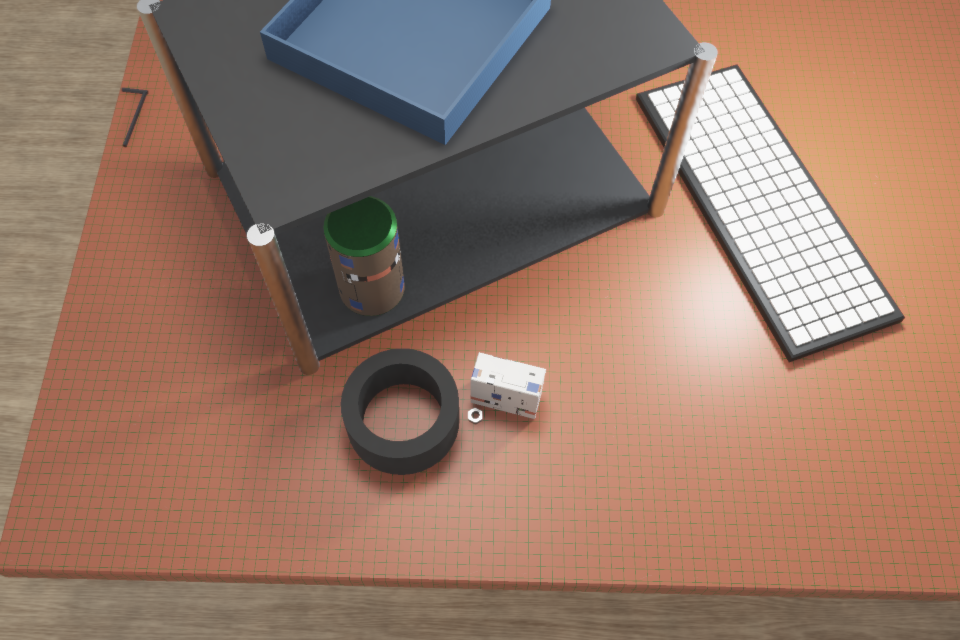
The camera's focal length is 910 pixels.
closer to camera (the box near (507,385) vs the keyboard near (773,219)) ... box
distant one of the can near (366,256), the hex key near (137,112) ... hex key
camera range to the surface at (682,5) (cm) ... 113
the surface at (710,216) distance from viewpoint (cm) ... 97
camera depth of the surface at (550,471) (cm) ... 85
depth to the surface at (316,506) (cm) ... 84
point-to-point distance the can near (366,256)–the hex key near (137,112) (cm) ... 41
